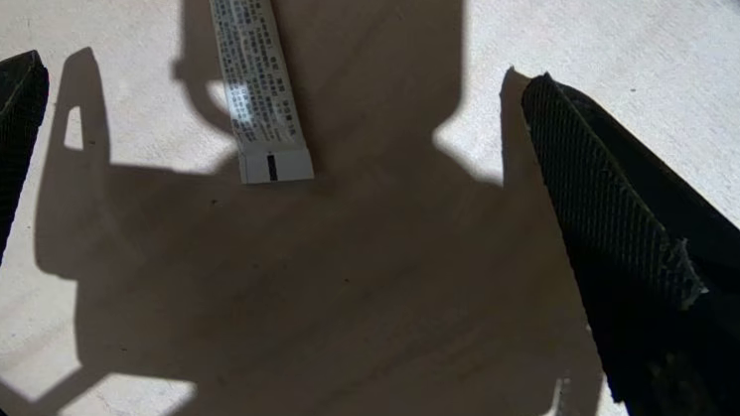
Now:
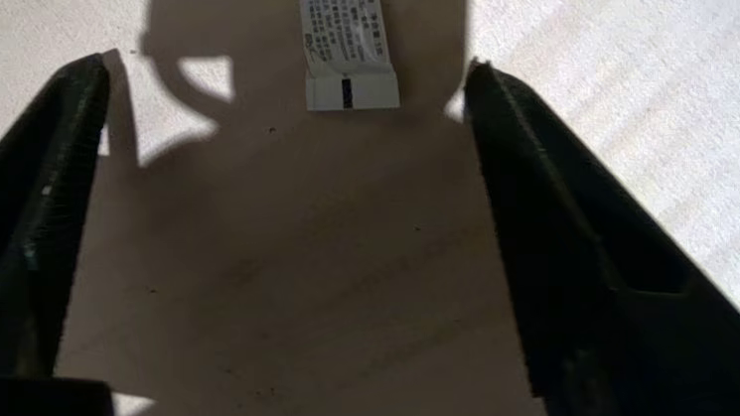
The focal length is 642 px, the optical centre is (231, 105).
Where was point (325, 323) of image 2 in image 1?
[275, 370]
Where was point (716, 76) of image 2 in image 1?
hidden
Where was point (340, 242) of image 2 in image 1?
[281, 297]
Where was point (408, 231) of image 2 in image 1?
[340, 283]
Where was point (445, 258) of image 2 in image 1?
[374, 305]
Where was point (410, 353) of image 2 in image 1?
[353, 393]
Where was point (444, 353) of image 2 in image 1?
[382, 391]
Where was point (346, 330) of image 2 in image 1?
[294, 375]
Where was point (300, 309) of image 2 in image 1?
[253, 358]
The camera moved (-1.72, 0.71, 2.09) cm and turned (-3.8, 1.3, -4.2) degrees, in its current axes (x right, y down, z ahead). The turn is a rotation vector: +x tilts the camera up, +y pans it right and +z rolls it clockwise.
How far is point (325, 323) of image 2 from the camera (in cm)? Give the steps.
In image 1: (275, 370)
Lens distortion: small
Corrected for the turn = (275, 370) rotated by (3.8, -1.3, 4.2) degrees = (242, 323)
Disparity in x = 242 - 325 = -83 px
Pixels from centre = 242 - 231 = 11 px
Depth = (focal length * move right - pixels from centre * move ahead) / disparity = (642 * (-1.72) - 11 * 2.09) / (-83) = (-1104.24 - 22.99) / (-83) = -1127.23 / (-83) = 13.6 cm
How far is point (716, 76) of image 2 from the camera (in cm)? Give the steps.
In image 1: hidden, so can't triangulate
Estimated depth ≈ 11.9 cm
